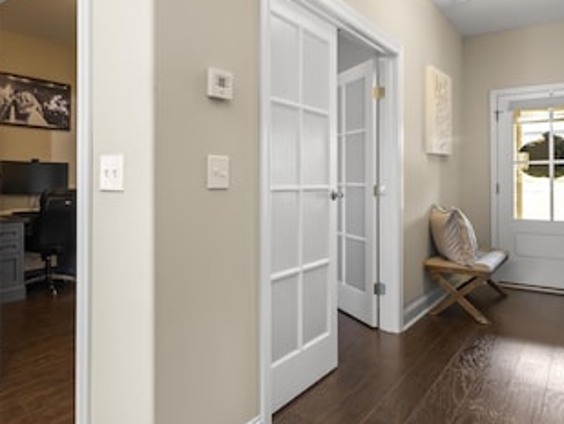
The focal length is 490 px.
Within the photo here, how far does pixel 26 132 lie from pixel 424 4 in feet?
12.7

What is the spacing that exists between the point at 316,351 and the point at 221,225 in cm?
125

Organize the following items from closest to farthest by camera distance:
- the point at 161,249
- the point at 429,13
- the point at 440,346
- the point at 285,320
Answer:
the point at 161,249 < the point at 285,320 < the point at 440,346 < the point at 429,13

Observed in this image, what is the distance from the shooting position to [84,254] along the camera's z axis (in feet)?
5.29

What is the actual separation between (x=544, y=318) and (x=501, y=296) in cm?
71

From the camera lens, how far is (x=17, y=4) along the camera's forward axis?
141 inches

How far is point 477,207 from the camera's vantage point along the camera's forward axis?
5.51m

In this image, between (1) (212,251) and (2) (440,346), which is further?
(2) (440,346)

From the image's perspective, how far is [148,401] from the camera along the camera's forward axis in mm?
1525

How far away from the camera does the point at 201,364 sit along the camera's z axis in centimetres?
173

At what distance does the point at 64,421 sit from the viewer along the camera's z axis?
2142 mm

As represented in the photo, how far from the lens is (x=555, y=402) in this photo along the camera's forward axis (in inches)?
109

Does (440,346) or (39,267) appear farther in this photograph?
(39,267)

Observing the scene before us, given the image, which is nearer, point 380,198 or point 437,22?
point 380,198

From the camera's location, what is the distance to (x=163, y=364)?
1.55 m

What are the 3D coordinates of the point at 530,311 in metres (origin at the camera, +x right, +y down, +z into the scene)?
(1.94, 0.78, 4.55)

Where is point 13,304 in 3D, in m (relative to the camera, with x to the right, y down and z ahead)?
(-2.37, 0.82, 3.96)

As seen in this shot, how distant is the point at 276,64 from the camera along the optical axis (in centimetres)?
230

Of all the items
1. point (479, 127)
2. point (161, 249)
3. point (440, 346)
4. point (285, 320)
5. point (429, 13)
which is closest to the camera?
point (161, 249)

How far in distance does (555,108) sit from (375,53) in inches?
101

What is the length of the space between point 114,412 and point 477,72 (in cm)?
507

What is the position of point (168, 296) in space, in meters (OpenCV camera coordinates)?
(-0.38, 0.27, 1.55)

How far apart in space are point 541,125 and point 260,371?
4.40 m
